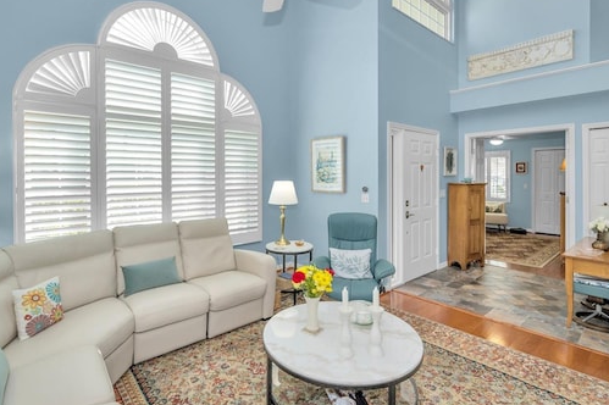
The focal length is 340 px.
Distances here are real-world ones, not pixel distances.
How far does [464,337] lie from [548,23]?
450 centimetres

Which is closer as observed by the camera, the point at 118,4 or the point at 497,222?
the point at 118,4

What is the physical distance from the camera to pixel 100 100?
3.17 metres

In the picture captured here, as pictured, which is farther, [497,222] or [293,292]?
[497,222]

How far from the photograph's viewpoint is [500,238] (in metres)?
7.98

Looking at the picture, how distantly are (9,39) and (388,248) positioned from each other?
4.29 metres

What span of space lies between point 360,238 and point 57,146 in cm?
303

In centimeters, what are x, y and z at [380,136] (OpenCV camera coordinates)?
(88, -79, 402)

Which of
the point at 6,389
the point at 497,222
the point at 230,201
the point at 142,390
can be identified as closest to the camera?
the point at 6,389

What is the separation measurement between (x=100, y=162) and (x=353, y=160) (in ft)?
9.12

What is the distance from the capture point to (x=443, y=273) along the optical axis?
5041mm

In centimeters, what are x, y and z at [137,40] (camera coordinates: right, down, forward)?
(-173, -167, 335)

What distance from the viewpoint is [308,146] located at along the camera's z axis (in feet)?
15.4

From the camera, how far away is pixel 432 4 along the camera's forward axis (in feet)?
16.5

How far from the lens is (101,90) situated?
10.4ft

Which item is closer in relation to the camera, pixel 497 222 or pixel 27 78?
pixel 27 78

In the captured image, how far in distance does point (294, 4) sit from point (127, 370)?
4.73m

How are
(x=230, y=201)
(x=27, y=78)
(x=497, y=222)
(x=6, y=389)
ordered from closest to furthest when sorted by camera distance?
(x=6, y=389) → (x=27, y=78) → (x=230, y=201) → (x=497, y=222)

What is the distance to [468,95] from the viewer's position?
529 cm

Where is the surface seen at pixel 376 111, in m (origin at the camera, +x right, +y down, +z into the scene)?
(0.83, -1.07, 3.98)

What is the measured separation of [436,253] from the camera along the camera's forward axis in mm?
5173

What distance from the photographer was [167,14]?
3.56 m

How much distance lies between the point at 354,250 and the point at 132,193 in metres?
2.37
